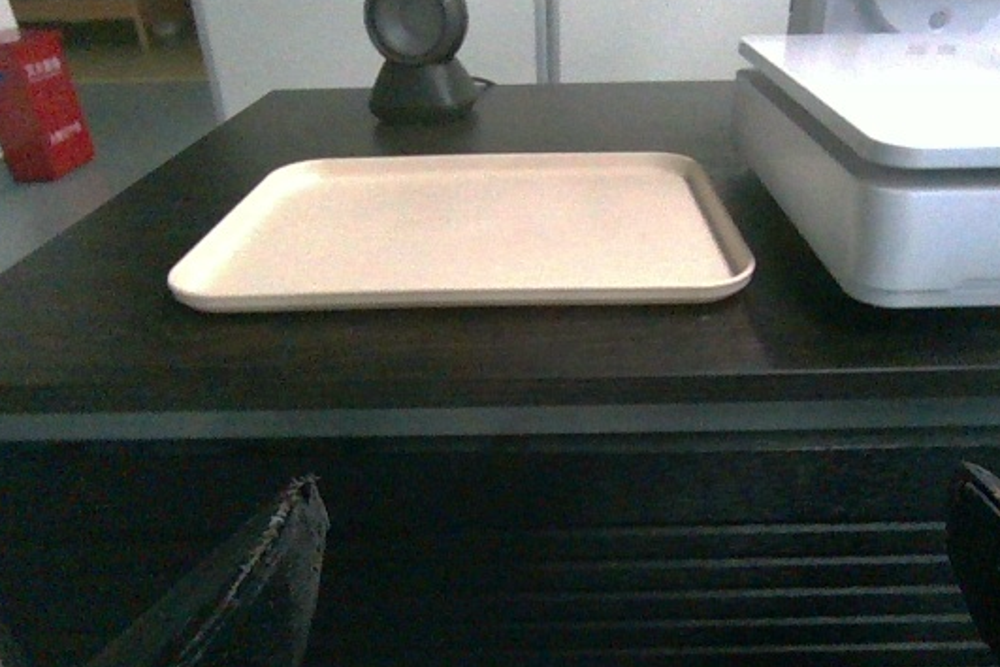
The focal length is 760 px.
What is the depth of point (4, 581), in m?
0.379
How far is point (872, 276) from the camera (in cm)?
32.8
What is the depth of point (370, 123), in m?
0.702
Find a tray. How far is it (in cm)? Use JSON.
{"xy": [516, 227], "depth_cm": 46.9}
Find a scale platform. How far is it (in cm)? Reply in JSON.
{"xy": [948, 170], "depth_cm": 31.5}
